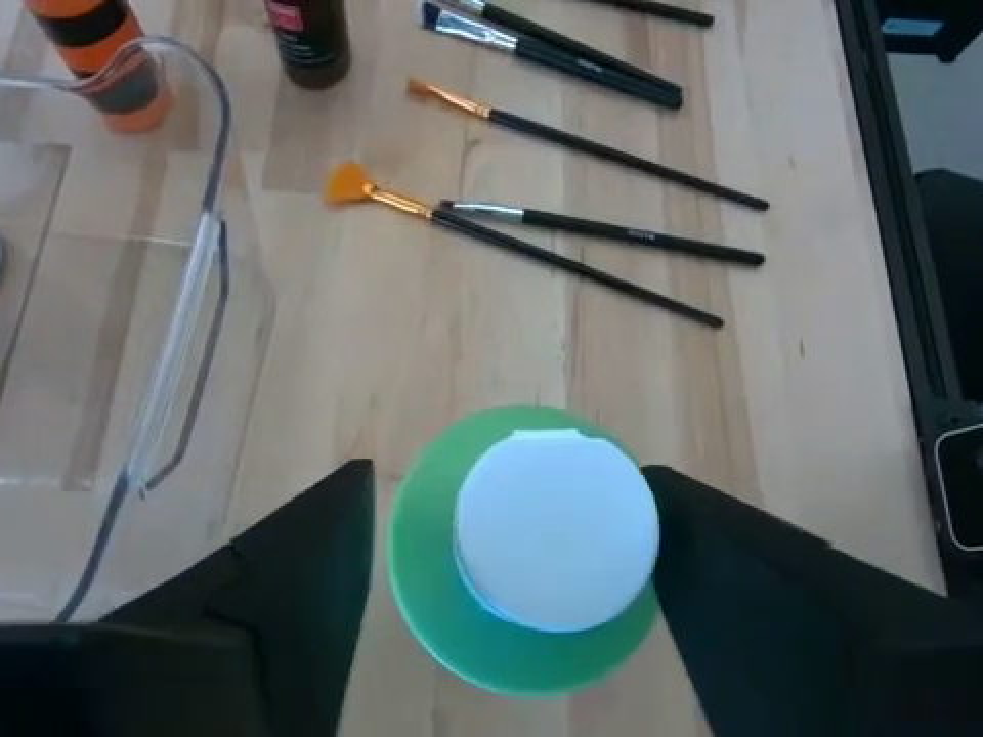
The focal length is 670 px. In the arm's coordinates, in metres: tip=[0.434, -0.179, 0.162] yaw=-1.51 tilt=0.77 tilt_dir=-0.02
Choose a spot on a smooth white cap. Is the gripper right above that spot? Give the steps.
Smooth white cap: pixel (560, 527)
Spot straight below the gripper: (509, 490)
Offset right in the picture ≈ 0.003 m
Offset up in the picture ≈ -0.010 m
Picture right, in the arm's axes = (cos(yaw), sin(yaw)) = (cos(-1.51), sin(-1.51)) = (0.061, -0.998)
Picture up, in the arm's axes = (-sin(yaw), cos(yaw)) = (0.998, 0.061)
Move = offset right * picture right + offset up * picture up = 0.003 * (0.061, -0.998) + (-0.010) * (0.998, 0.061) = (-0.010, -0.004) m
Target = tip + move = (0.434, -0.179) + (-0.010, -0.004) = (0.424, -0.183) m
Distance to move = sqrt((-0.010)^2 + (-0.004)^2) = 0.011 m
Lined up (within 0.02 m)? 0.011 < 0.02, so yes
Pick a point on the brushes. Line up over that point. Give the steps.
Brushes: pixel (582, 144)
Spot straight below the gripper: (509, 490)
Offset right in the picture ≈ 0.061 m
Offset up in the picture ≈ 0.191 m
Picture right, in the arm's axes = (cos(yaw), sin(yaw)) = (cos(-1.51), sin(-1.51)) = (0.061, -0.998)
Picture up, in the arm's axes = (-sin(yaw), cos(yaw)) = (0.998, 0.061)
Move = offset right * picture right + offset up * picture up = 0.061 * (0.061, -0.998) + 0.191 * (0.998, 0.061) = (0.194, -0.049) m
Target = tip + move = (0.434, -0.179) + (0.194, -0.049) = (0.628, -0.228) m
Distance to move = sqrt(0.194^2 + (-0.049)^2) = 0.200 m
Already lined up (within 0.02 m)? 0.200 >= 0.02, so no
